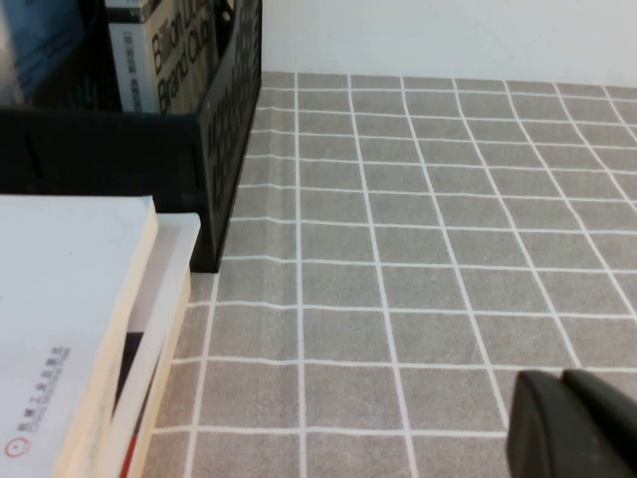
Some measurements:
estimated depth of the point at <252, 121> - 60.1 centimeters
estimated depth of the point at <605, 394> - 10.3 centimeters
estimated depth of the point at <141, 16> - 39.6 centimeters
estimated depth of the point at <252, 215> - 49.2 centimeters
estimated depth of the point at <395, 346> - 40.0 centimeters
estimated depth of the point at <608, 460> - 8.4 centimeters
